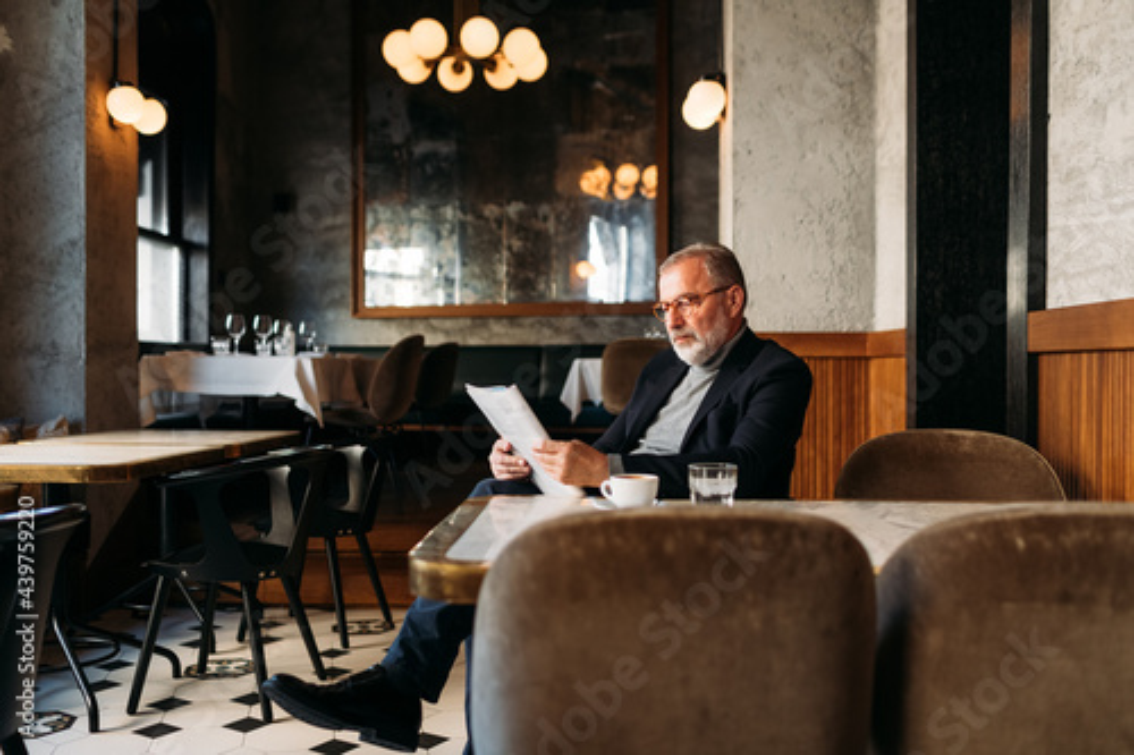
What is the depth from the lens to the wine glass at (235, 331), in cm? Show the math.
Edges: (232, 313), (237, 353)
Physical size across the view ≈ 23.1 cm
Apparent size = sqrt((237 - 232)^2 + (353 - 313)^2) = 40 px
Focal length ≈ 930 px
Depth = focal length * physical size / apparent size = 930 * 23.1 / 40 = 537.1 cm
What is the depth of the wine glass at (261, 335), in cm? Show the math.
Edges: (263, 314), (263, 355)
Physical size across the view ≈ 24.4 cm
Apparent size = 355 - 314 = 41 px
Depth = focal length * physical size / apparent size = 930 * 24.4 / 41 = 553.5 cm
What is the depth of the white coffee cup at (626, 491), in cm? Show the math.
Edges: (600, 490), (658, 490)
Physical size across the view ≈ 8.7 cm
Apparent size = 658 - 600 = 58 px
Depth = focal length * physical size / apparent size = 930 * 8.7 / 58 = 139.5 cm
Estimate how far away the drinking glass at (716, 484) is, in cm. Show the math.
Edges: (688, 482), (738, 482)
Physical size across the view ≈ 7.3 cm
Apparent size = 738 - 688 = 50 px
Depth = focal length * physical size / apparent size = 930 * 7.3 / 50 = 135.8 cm
